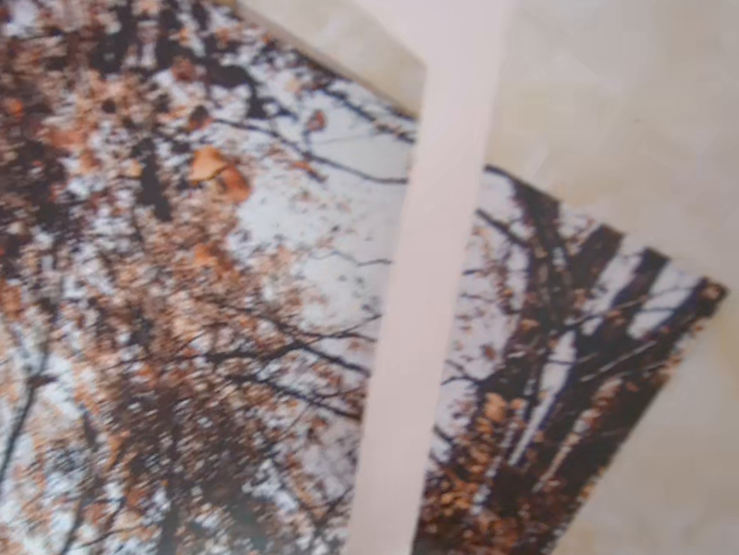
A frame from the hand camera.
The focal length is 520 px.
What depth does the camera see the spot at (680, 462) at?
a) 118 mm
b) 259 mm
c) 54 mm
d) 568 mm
a)

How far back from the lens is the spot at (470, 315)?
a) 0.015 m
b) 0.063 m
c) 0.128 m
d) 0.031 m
c)

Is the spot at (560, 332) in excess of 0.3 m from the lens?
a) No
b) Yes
a)

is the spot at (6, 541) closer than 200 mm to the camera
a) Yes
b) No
a)

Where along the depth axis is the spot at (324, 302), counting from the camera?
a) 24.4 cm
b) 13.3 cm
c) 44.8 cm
b)

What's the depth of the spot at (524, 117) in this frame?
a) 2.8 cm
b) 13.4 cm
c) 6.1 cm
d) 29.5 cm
b)

